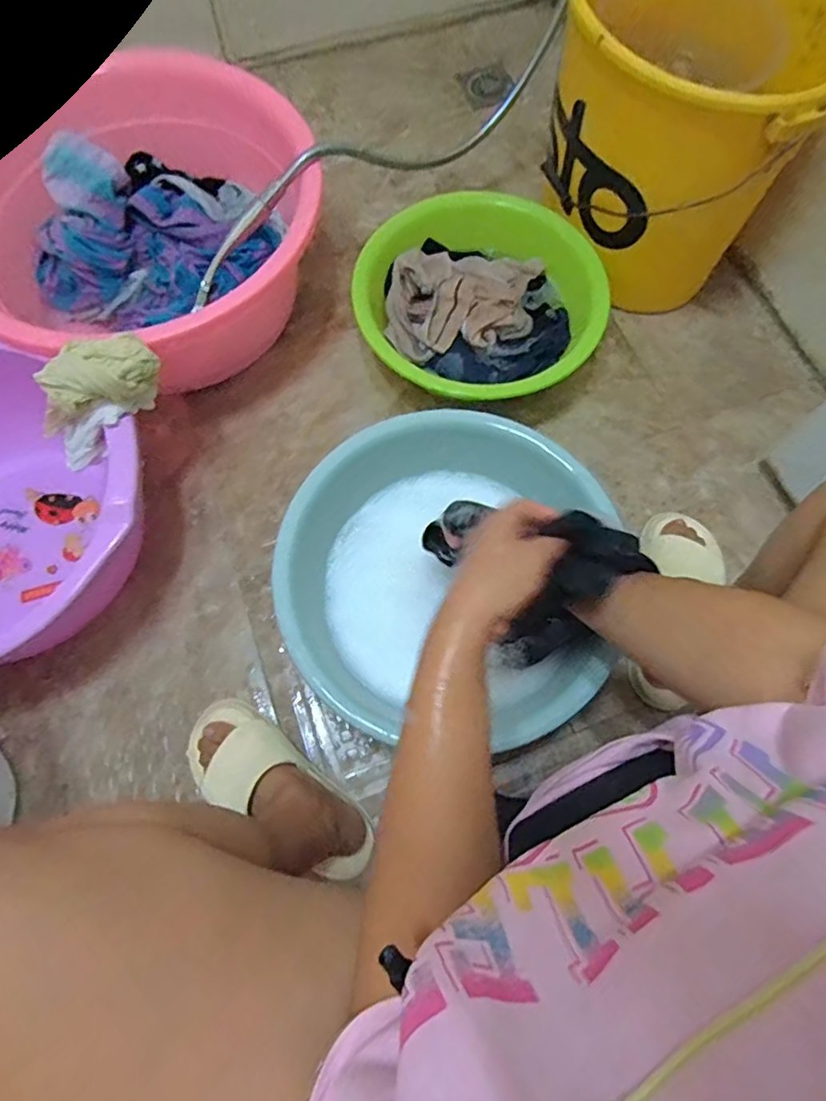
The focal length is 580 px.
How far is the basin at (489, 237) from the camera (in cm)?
81.4
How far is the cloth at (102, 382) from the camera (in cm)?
61.2
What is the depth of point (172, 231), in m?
0.747
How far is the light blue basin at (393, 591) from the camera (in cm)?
69.2
